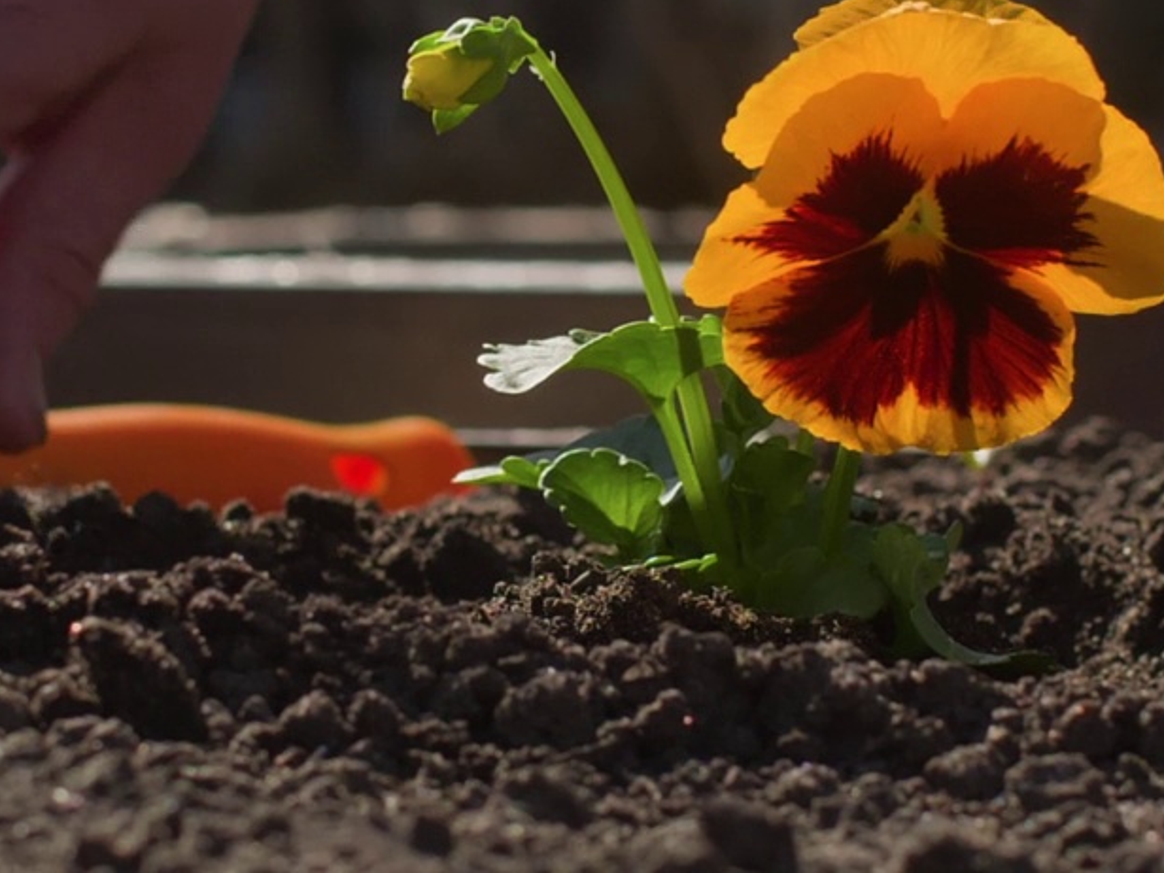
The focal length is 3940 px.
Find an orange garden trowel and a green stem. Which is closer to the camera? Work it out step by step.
Orange garden trowel: pixel (136, 441), depth ≈ 80.0 cm
Green stem: pixel (662, 305), depth ≈ 63.5 cm
Depths: 63.5 < 80.0
Closer to the camera: green stem
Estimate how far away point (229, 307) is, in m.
0.95
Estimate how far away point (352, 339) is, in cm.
94.1
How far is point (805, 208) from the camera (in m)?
0.61
